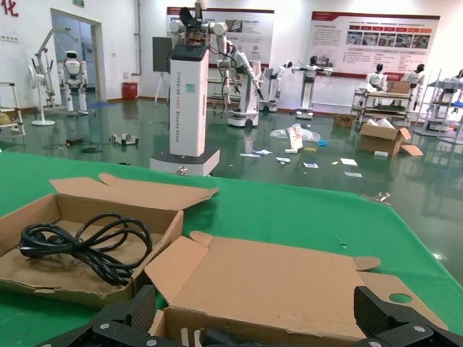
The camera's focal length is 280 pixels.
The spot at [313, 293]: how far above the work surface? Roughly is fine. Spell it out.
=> three centimetres
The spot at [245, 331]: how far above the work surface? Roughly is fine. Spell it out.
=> five centimetres
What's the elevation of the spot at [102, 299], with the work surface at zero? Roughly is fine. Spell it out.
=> three centimetres
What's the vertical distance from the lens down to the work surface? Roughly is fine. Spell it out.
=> twenty-nine centimetres
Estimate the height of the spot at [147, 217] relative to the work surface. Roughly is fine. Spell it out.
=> three centimetres
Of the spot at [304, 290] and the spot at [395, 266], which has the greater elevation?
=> the spot at [304, 290]
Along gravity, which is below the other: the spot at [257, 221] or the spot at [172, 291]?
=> the spot at [257, 221]
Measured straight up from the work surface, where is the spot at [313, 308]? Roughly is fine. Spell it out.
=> three centimetres
